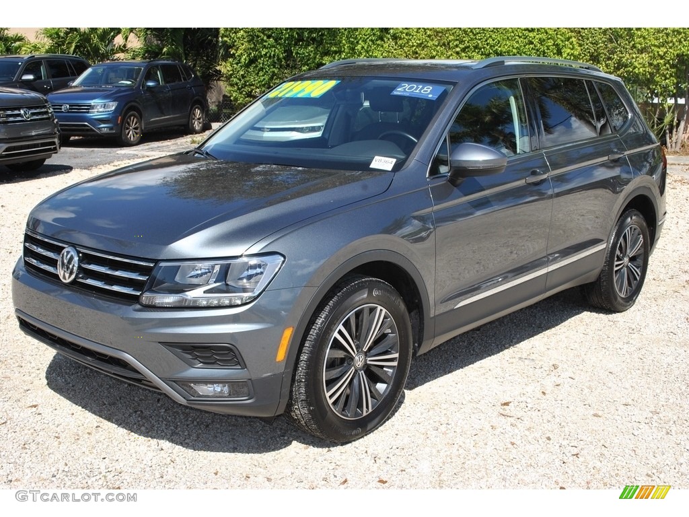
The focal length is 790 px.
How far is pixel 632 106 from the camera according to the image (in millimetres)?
6176

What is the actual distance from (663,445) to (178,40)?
17.3 meters

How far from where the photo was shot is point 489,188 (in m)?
4.52

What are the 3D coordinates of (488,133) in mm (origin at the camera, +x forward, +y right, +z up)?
(4676, 853, 737)

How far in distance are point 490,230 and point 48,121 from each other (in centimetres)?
886

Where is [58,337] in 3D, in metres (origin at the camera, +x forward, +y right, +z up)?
(3.88, -1.40, -0.39)

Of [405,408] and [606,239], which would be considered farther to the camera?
[606,239]

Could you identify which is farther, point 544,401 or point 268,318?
point 544,401

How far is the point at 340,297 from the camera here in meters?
3.71

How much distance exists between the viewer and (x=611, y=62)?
13.4 metres

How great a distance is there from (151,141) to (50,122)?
4834mm

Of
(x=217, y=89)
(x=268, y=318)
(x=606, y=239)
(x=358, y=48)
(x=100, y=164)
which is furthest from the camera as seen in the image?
(x=217, y=89)

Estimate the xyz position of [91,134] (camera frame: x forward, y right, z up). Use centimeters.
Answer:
(1477, -473, 232)

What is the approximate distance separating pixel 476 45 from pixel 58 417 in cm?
1168

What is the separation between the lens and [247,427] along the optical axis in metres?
4.19

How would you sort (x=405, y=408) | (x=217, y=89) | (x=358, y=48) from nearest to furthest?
1. (x=405, y=408)
2. (x=358, y=48)
3. (x=217, y=89)

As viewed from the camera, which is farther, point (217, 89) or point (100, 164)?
point (217, 89)

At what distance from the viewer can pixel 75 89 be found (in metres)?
15.3

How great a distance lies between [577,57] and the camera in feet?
45.1

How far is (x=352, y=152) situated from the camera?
4453 millimetres

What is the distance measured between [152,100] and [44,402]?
40.8ft

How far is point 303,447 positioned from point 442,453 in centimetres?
70

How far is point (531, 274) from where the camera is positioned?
493 cm
